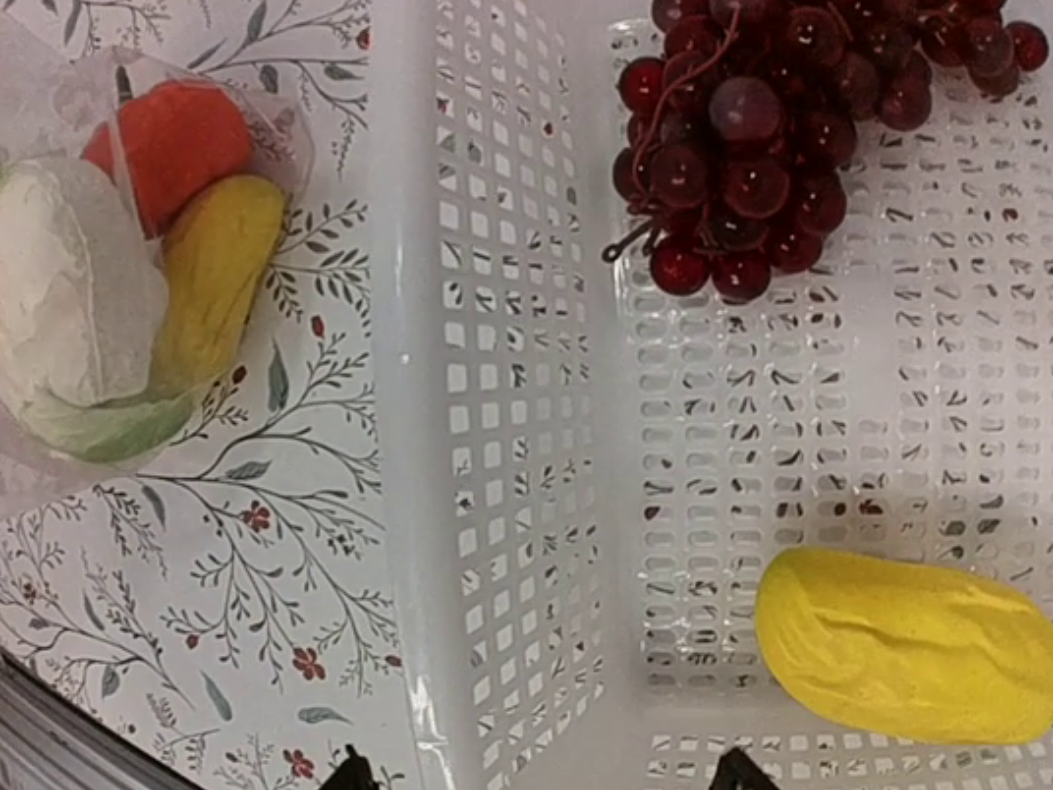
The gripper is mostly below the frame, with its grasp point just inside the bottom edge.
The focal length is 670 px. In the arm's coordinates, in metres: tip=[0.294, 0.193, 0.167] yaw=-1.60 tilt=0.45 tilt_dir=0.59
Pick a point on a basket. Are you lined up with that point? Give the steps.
Basket: pixel (606, 447)
Where the gripper would land: (655, 547)
Error right in the image ≈ -0.017 m
Error up in the image ≈ 0.039 m
Image right, in the arm's axes = (cos(yaw), sin(yaw)) = (cos(-1.60), sin(-1.60)) = (-0.029, -1.000)
Image up, in the arm's axes = (-sin(yaw), cos(yaw)) = (1.000, -0.029)
Move = error right × image right + error up × image up = -0.017 × (-0.029, -1.000) + 0.039 × (1.000, -0.029) = (0.039, 0.016) m
New position = tip + move = (0.294, 0.193) + (0.039, 0.016) = (0.333, 0.209) m
Distance to move = √(0.039² + 0.016²) = 0.042 m
Lined up (within 0.02 m)? 0.042 ≥ 0.02, so no
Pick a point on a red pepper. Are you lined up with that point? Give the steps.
Red pepper: pixel (187, 136)
Where the gripper would land: (655, 547)
Error right in the image ≈ -0.171 m
Error up in the image ≈ 0.168 m
Image right, in the arm's axes = (cos(yaw), sin(yaw)) = (cos(-1.60), sin(-1.60)) = (-0.029, -1.000)
Image up, in the arm's axes = (-sin(yaw), cos(yaw)) = (1.000, -0.029)
Move = error right × image right + error up × image up = -0.171 × (-0.029, -1.000) + 0.168 × (1.000, -0.029) = (0.173, 0.166) m
New position = tip + move = (0.294, 0.193) + (0.173, 0.166) = (0.467, 0.359) m
Distance to move = √(0.173² + 0.166²) = 0.240 m
Lined up (within 0.02 m)? 0.240 ≥ 0.02, so no
